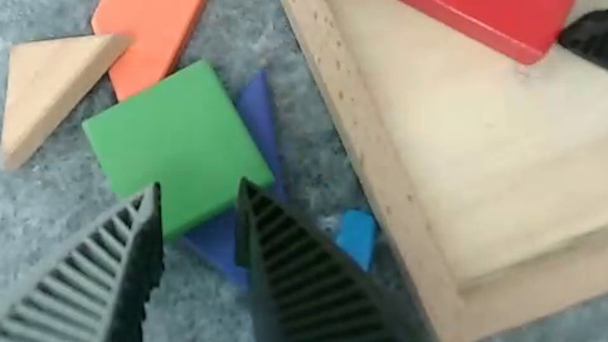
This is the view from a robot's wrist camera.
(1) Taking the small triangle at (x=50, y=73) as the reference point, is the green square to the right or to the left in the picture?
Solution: Right.
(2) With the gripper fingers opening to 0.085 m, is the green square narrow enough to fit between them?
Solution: Yes.
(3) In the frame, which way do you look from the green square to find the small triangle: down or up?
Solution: Up.
